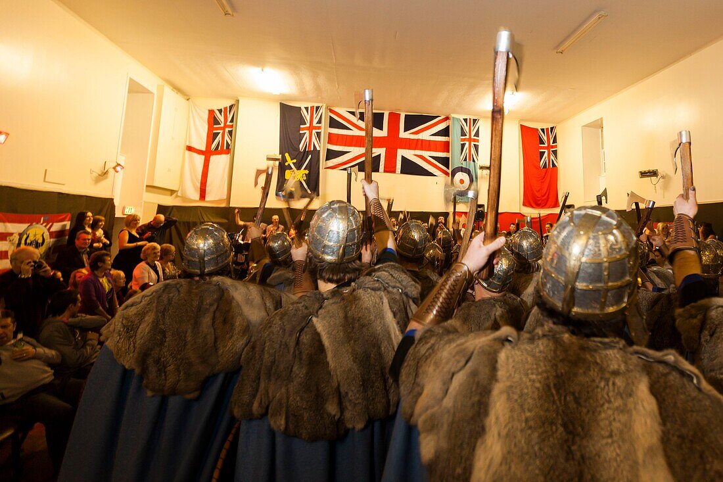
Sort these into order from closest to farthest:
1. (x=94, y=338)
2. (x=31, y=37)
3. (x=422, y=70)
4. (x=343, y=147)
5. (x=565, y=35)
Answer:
(x=94, y=338), (x=31, y=37), (x=565, y=35), (x=422, y=70), (x=343, y=147)

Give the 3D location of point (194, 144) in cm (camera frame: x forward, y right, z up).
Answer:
(1147, -536, 307)

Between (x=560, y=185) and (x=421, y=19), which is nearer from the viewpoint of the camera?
(x=421, y=19)

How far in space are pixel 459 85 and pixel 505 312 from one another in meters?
9.98

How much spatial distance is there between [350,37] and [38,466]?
8.85 metres

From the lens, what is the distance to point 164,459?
190 cm

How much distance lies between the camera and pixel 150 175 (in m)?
10.2

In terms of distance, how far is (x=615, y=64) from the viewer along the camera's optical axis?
9.02m

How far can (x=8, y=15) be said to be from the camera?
6.00 meters

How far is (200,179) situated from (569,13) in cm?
1050

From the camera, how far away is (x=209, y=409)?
1.94 m

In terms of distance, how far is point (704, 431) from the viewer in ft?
2.35

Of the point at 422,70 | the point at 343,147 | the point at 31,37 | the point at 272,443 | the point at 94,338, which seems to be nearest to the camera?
the point at 272,443

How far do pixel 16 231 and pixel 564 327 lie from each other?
27.5 feet

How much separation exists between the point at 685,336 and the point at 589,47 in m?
9.25

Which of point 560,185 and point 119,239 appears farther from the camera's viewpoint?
point 560,185

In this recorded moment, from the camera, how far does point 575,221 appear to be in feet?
3.69

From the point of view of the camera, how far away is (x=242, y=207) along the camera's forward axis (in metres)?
11.3

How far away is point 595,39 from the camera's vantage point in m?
8.02

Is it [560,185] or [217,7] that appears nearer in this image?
[217,7]

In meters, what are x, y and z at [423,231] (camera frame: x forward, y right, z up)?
(3.84, 0.67, 0.10)

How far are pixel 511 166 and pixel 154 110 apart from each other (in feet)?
38.1

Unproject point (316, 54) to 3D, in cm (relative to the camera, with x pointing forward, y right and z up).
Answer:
(905, -114, 472)
